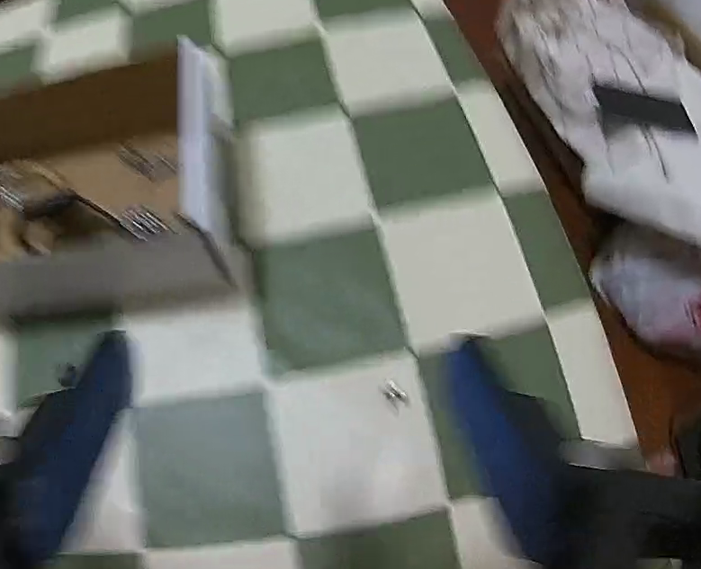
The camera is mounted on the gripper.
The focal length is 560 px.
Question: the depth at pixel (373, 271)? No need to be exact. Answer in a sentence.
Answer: Judging by eye, pixel (373, 271) is 11 inches from the camera.

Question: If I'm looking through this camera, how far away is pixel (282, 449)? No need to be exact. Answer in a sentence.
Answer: The camera is separated from pixel (282, 449) by 10 inches.

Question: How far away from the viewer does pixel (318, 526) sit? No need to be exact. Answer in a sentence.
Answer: The camera depth at pixel (318, 526) is 9 inches.

